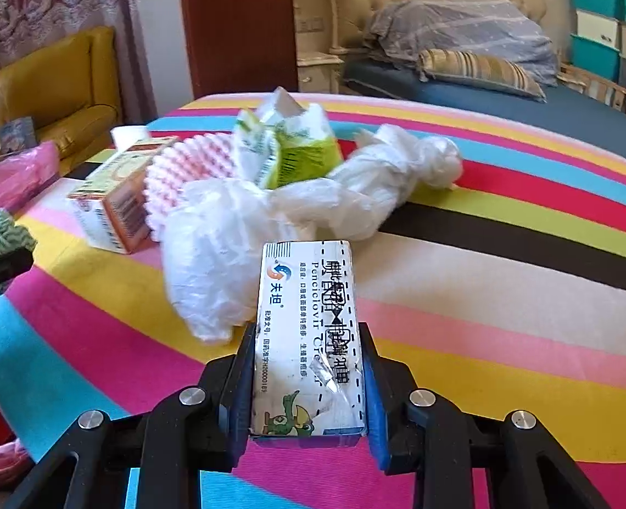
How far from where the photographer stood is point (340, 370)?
9.5cm

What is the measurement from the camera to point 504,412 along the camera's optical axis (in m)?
0.124

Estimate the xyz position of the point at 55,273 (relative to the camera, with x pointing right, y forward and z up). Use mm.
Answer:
(-207, 214, -16)

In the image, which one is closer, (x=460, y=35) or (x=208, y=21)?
(x=208, y=21)

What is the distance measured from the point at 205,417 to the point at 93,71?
5.619 ft

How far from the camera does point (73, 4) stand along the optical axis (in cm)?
106.2

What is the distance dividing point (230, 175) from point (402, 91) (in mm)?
1379

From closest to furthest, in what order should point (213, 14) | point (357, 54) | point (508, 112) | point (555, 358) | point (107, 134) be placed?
point (555, 358), point (213, 14), point (508, 112), point (107, 134), point (357, 54)

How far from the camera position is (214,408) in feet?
0.242

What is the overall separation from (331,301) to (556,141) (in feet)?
1.510

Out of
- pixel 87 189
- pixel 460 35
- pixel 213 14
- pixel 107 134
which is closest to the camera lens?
pixel 87 189

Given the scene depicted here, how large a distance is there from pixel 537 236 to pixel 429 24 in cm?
167.3

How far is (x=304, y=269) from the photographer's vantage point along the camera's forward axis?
0.390 ft

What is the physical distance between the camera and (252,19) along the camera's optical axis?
0.655m

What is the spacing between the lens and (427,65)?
46.81 inches

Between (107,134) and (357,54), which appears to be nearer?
(107,134)

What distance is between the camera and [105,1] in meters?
1.114

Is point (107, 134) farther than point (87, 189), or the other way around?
point (107, 134)

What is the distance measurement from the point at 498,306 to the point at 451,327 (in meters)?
0.036

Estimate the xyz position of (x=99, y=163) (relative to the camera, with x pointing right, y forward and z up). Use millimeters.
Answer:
(-297, 391, 126)

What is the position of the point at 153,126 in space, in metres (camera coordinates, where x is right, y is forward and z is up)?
(-0.262, 0.485, 0.211)

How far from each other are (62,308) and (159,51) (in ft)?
5.188

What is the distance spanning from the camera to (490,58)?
112.4cm
